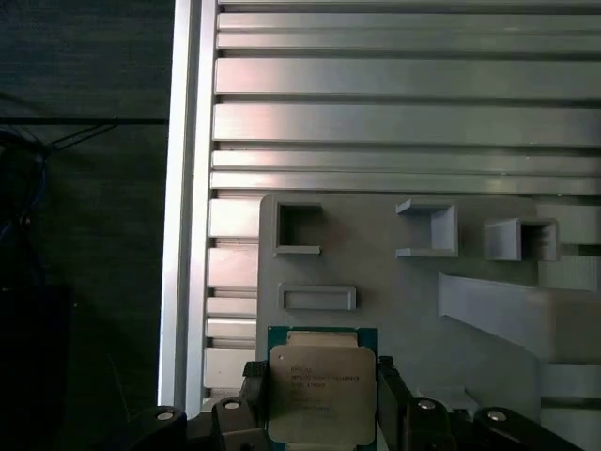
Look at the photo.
> From this vantage point, how far off is the spot at (x=147, y=128)? Reply in plain English.
Close to 1189 mm.
> From this vantage point, how far off is the cpu seen at (x=321, y=399)? Reply in plain English.
Close to 147 mm.
> From this vantage point, how far off is the spot at (x=65, y=77)? Reply in plain English.
Close to 1226 mm.
> From this vantage point, how far off is the spot at (x=162, y=80)? Reply in plain English.
Close to 1208 mm.
